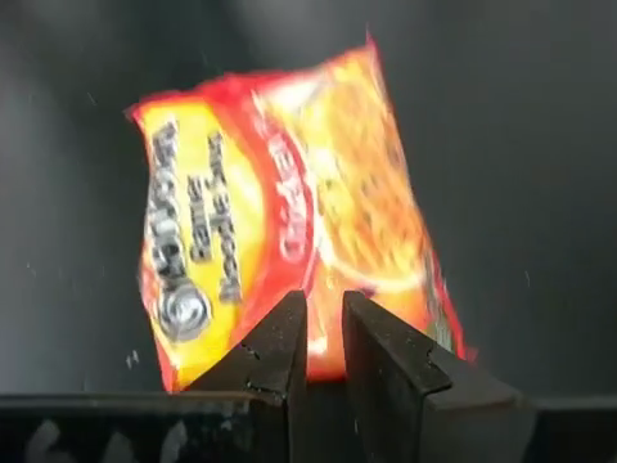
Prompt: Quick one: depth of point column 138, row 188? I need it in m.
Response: 0.196 m

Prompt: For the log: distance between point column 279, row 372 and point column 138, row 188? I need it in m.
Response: 0.159 m

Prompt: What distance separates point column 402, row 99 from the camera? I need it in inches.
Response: 7.8 in

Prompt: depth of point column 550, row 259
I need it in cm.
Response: 16.7 cm

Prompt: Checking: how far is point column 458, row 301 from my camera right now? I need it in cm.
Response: 16.5 cm

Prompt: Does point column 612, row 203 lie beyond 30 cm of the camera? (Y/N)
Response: N

